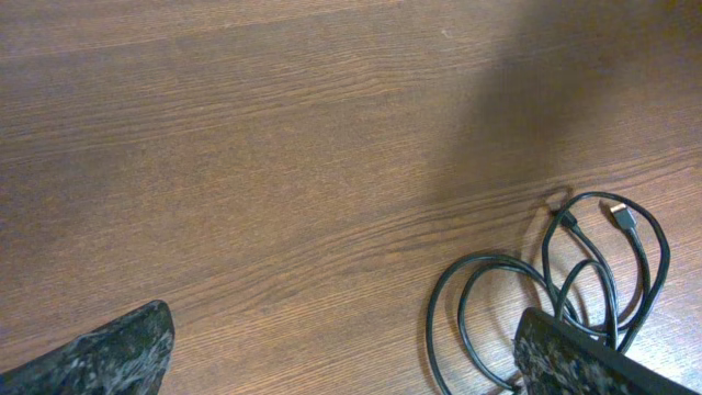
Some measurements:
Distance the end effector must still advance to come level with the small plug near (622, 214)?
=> Around 251 millimeters forward.
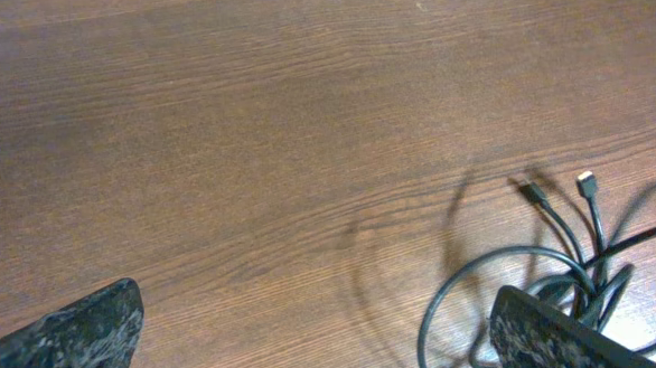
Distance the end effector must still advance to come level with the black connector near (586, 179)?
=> Around 258 millimeters forward.
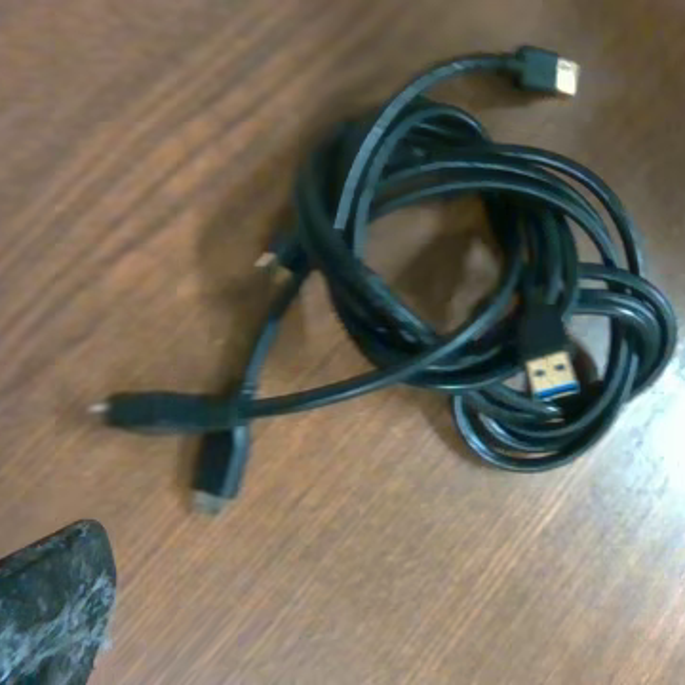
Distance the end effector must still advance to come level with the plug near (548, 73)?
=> Around 185 millimeters forward.
